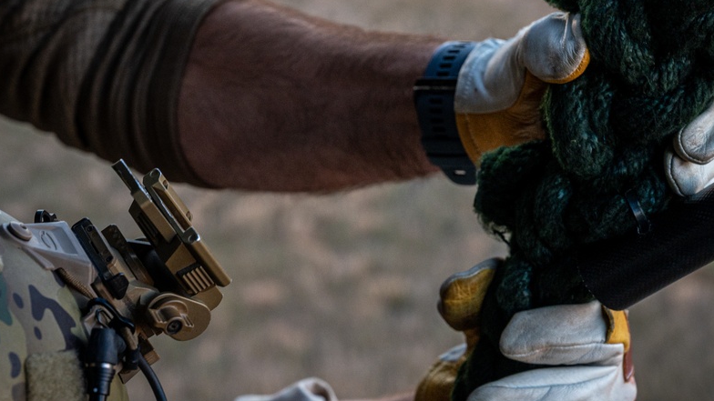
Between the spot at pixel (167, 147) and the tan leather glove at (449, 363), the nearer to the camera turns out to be the tan leather glove at (449, 363).
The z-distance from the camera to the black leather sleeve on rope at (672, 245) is 22.9 inches.
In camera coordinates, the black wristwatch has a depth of 28.2 inches.
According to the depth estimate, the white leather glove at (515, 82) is 25.5 inches from the camera.
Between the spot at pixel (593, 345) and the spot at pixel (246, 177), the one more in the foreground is the spot at pixel (593, 345).
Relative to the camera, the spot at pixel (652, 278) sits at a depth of 23.1 inches.
